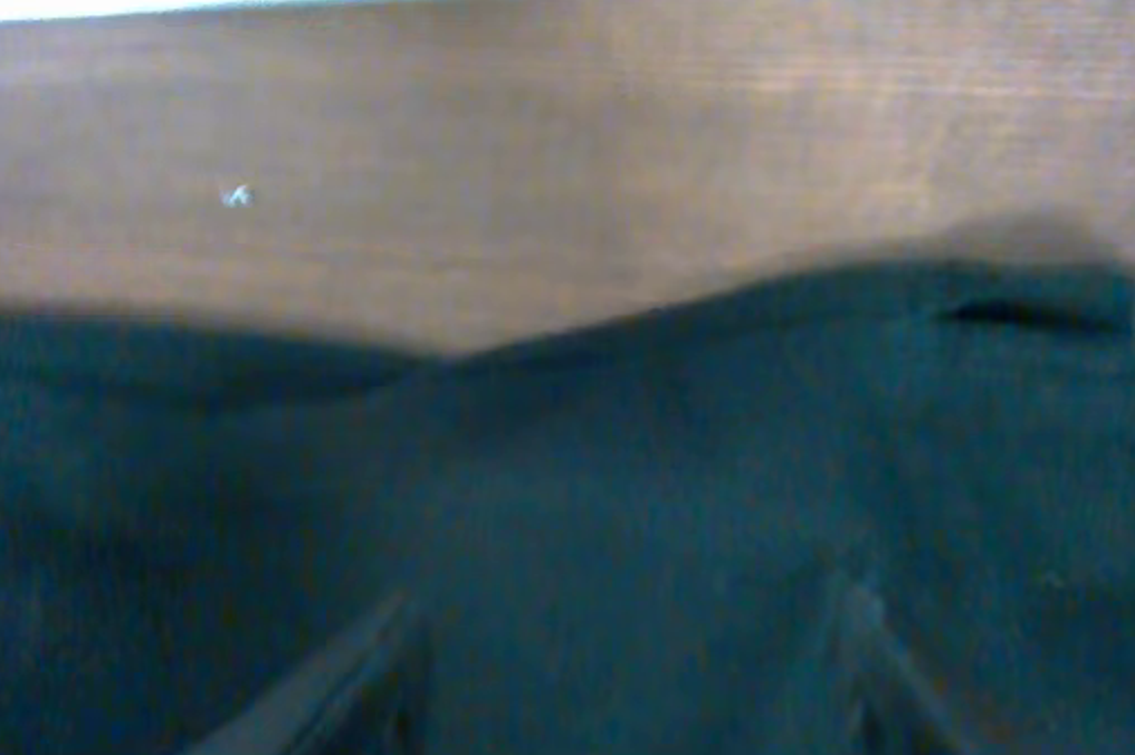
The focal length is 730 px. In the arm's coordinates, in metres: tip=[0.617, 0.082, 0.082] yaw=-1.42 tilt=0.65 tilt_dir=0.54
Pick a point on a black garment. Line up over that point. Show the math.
Black garment: pixel (754, 517)
Going straight down, the gripper lands at: (703, 556)
Gap right in the picture ≈ 0.012 m
Gap up in the picture ≈ 0.010 m
Picture right, in the arm's axes = (cos(yaw), sin(yaw)) = (cos(-1.42), sin(-1.42)) = (0.150, -0.989)
Picture up, in the arm's axes = (-sin(yaw), cos(yaw)) = (0.989, 0.150)
Move = gap right · picture right + gap up · picture up = 0.012 · (0.150, -0.989) + 0.010 · (0.989, 0.150) = (0.012, -0.010) m
New position = tip + move = (0.617, 0.082) + (0.012, -0.010) = (0.629, 0.072) m
Length of the move = √(0.012² + (-0.010)²) = 0.016 m
Lined up to begin with (within 0.02 m)? 0.016 < 0.02, so yes
